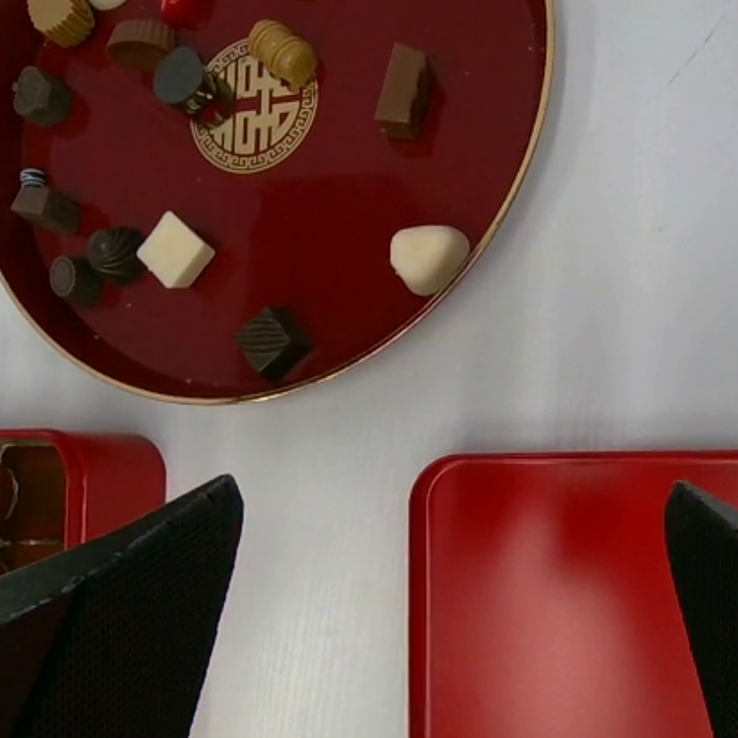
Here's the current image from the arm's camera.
**To spot the tray @ <561, 733> near the end of an edge-to-edge sweep of the photo, should the sweep begin at the left or right edge?**
Left.

**After mirroring the image left-to-right, is the tray @ <561, 733> on the left or right side?**
Left.

